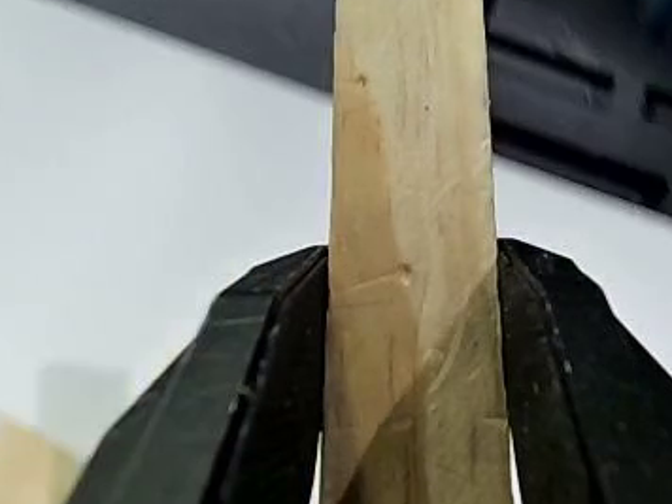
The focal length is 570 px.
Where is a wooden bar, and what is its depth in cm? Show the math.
Pixel: (412, 142)
Edge pixels: (333, 179), (491, 179)
Size in the image = 491 - 333 = 158 px
Actual size ≈ 2.7 cm
Distance = focal length · actual size / size in the image = 570 · 2.7 / 158 = 9.7 cm
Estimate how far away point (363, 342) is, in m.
0.090
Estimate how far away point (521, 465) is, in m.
0.078
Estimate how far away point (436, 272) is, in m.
0.093
